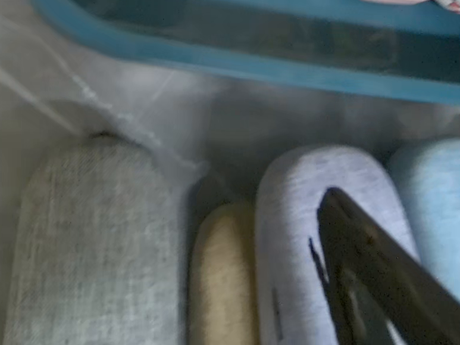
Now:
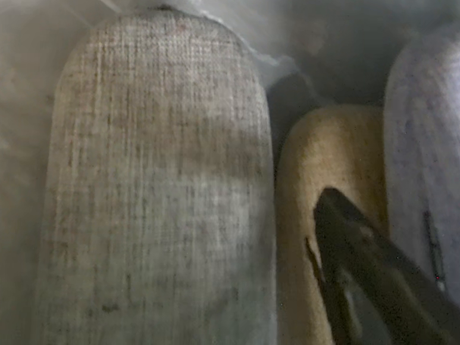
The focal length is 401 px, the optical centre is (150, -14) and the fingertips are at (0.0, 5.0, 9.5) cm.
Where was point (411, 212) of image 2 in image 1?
[267, 288]
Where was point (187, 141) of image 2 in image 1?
[112, 239]
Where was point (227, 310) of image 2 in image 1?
out of view
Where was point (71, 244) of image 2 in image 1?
[28, 317]
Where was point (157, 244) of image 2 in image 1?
[87, 316]
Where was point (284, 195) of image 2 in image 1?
[194, 275]
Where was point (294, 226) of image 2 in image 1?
[197, 299]
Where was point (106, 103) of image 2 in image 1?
[56, 212]
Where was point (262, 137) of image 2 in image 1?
[168, 233]
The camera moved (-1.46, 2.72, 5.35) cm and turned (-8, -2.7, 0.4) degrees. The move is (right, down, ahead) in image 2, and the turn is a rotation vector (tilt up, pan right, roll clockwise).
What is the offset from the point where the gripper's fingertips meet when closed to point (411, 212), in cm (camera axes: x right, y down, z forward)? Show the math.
Match in image 1: (267, 288)
Lens distortion: small
With the camera's turn undone = (267, 288) rotated by (8, 2.7, -0.4) degrees = (278, 211)
Disparity in x = 278 - 411 = -133 px
Pixels from centre = 278 - 150 = 128 px
Depth = (focal length × move right - pixels from centre × move ahead) / disparity = (401 × (-1.46) - 128 × 5.35) / (-133) = (-585.46 - 684.8) / (-133) = -1270.26 / (-133) = 9.6 cm
Right of the camera ≈ 6.2 cm
Down from the camera ≈ 5.0 cm
From the fingertips = (right, down, depth) - fingertips = (6.2, 5.0, 9.6) - (0.0, 5.0, 9.5) = (6.2, 0.0, 0.1) cm
Would closing now pinch that exact spot? no
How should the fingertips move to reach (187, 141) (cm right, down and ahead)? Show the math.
Match in image 1: (112, 239)
Lens distortion: small
With the camera's turn undone = (112, 239) rotated by (8, 2.7, -0.4) degrees = (135, 166)
Disparity in x = 135 - 187 = -52 px
Pixels from centre = 135 - 150 = -15 px
Depth = (focal length × move right - pixels from centre × move ahead) / disparity = (401 × (-1.46) - (-15) × 5.35) / (-52) = (-585.46 - (-80.25)) / (-52) = -505.21 / (-52) = 9.7 cm
Right of the camera ≈ 0.9 cm
Down from the camera ≈ 3.5 cm
From the fingertips = (right, down, depth) - fingertips = (0.9, 3.5, 9.7) - (0.0, 5.0, 9.5) = (0.9, -1.5, 0.2) cm
Would closing now pinch that exact spot? maybe
